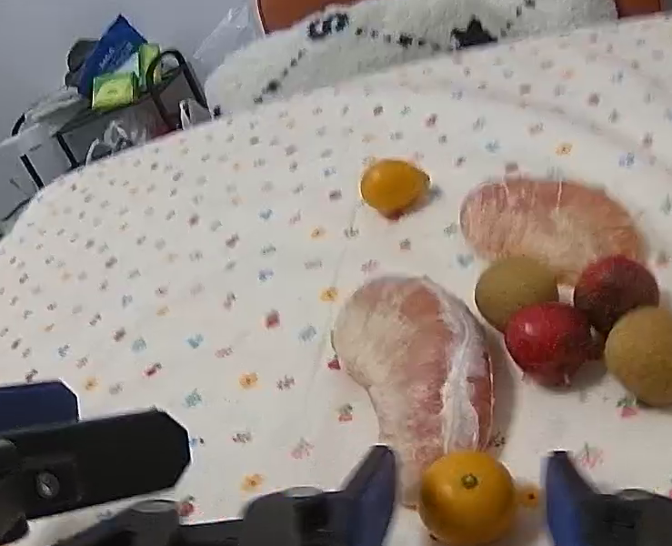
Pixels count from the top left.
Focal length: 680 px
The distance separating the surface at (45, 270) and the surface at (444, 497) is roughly 34.5 centimeters.
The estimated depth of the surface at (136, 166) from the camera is 49.5 centimeters.
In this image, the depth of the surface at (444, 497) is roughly 15.5 centimeters.
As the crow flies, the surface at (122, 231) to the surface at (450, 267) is 23.5 centimeters.
